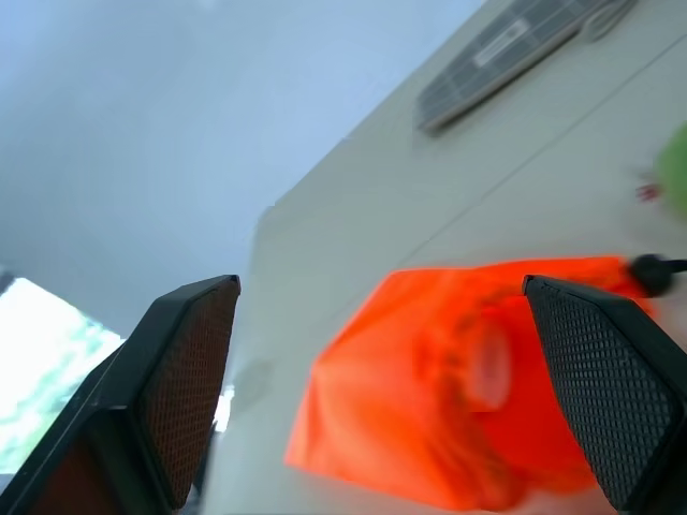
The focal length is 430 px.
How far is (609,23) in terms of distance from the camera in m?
0.339

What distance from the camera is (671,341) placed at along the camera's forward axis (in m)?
0.067

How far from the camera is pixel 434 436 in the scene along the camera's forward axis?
16.3cm

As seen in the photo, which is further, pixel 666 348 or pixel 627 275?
pixel 627 275

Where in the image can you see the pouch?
[462, 398]

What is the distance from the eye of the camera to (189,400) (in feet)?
0.231

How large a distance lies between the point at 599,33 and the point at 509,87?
0.079m

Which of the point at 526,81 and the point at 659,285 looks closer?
the point at 659,285

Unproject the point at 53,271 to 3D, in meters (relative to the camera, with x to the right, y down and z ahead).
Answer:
(-0.642, 0.028, 0.928)

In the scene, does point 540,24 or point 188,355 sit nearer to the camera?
point 188,355

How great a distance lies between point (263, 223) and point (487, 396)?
55.6 cm

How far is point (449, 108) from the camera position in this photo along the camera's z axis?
1.382 feet

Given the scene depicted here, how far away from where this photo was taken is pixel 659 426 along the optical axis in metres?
0.060

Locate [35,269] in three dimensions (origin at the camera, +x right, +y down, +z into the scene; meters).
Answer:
(-0.677, 0.023, 0.923)

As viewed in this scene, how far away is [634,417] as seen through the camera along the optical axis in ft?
0.215

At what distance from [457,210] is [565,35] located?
187mm

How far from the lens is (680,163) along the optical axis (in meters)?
0.187

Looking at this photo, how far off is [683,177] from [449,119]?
11.16 inches
